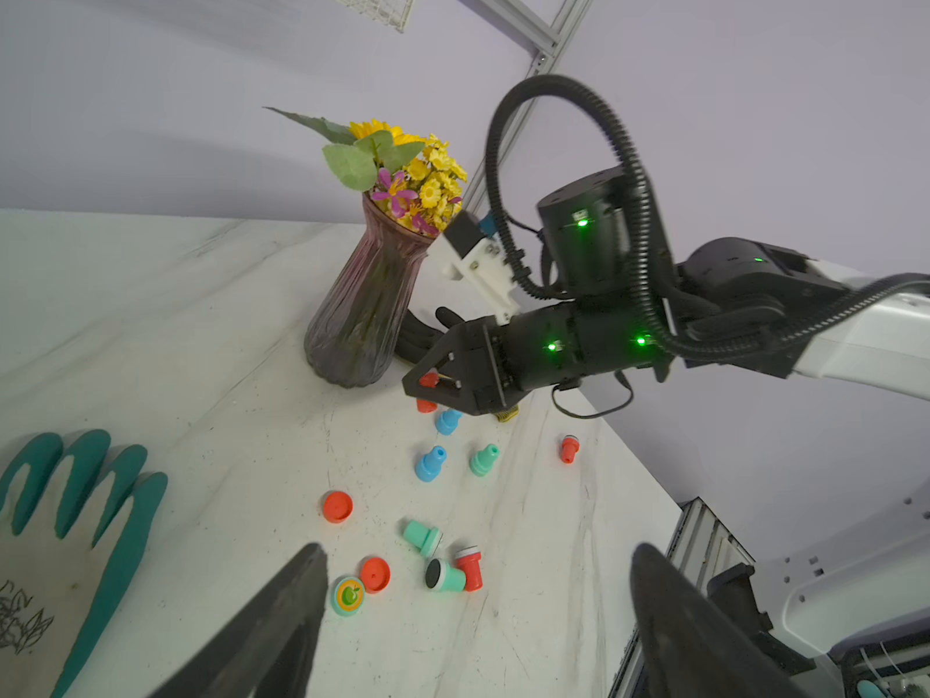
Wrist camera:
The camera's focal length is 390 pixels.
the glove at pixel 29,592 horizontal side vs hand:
left
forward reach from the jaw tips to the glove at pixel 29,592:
3.4 inches
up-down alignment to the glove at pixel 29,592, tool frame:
down by 5.7 inches
